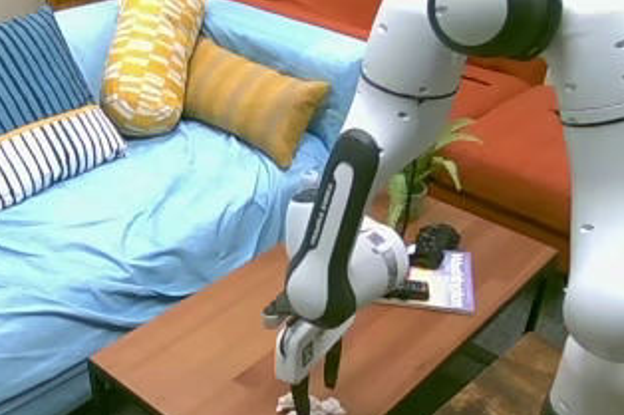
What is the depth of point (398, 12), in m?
0.827
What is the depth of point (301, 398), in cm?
116.4
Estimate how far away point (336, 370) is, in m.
1.237
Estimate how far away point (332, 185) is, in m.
0.907
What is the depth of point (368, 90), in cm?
88.0
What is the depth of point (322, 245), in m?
0.936
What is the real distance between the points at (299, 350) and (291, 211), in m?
0.191
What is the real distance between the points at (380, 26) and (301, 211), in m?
0.277
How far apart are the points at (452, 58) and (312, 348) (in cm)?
45.8
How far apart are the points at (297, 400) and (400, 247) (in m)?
0.295
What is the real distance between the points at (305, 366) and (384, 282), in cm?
19.0
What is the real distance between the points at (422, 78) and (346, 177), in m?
0.134
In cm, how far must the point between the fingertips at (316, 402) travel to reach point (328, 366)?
5.8
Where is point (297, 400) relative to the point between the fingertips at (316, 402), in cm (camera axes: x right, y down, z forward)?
-3.4, -1.2, -5.5
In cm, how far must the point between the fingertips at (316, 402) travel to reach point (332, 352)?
8.1
